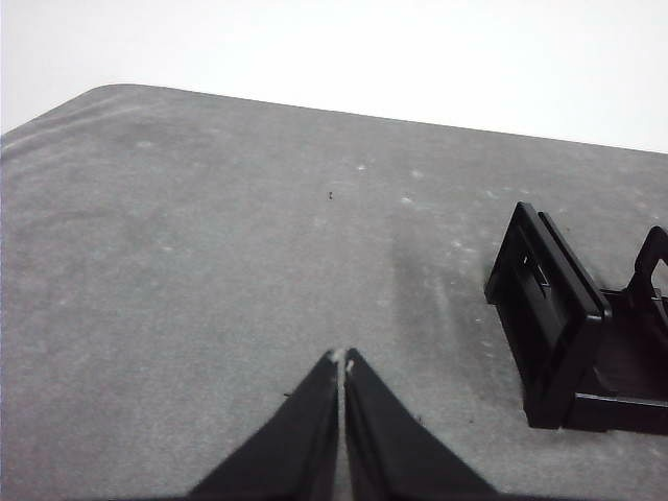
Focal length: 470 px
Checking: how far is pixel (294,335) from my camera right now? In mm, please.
~300 millimetres

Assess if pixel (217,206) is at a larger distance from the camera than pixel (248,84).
No

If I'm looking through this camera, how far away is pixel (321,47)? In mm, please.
~658 millimetres

